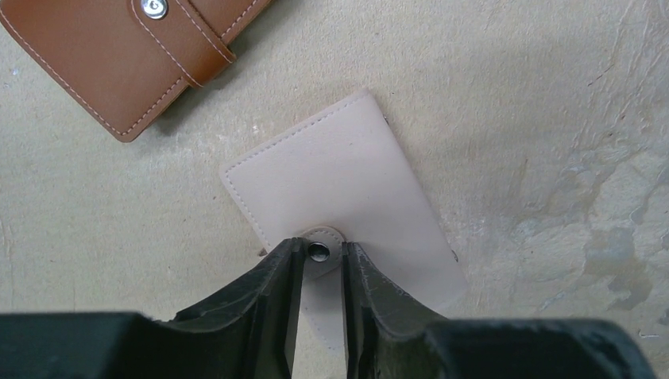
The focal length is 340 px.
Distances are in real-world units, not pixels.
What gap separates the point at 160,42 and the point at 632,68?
0.203 m

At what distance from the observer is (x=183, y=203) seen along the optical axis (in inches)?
6.69

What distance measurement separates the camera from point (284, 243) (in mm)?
136

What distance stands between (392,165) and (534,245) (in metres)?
0.083

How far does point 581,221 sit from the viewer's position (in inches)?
6.52

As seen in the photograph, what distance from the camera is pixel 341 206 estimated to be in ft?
0.547

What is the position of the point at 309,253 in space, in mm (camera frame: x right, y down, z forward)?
(-12, 32, 167)

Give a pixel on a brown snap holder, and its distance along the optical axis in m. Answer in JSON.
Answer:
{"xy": [116, 54], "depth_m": 0.136}

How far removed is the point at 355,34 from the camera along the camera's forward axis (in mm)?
152

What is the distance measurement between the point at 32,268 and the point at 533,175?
260mm

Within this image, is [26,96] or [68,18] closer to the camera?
[68,18]

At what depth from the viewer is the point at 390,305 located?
7.9cm

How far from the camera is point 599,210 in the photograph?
16.4 cm

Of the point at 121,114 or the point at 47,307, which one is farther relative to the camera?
the point at 47,307

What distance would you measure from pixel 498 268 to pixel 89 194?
0.210m

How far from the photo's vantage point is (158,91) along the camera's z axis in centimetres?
14.0

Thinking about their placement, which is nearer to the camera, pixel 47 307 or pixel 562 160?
pixel 562 160

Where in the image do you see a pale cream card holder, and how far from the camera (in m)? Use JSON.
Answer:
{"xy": [339, 181], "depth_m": 0.164}

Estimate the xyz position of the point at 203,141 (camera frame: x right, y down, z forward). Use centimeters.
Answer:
(-6.2, -2.3, 16.4)
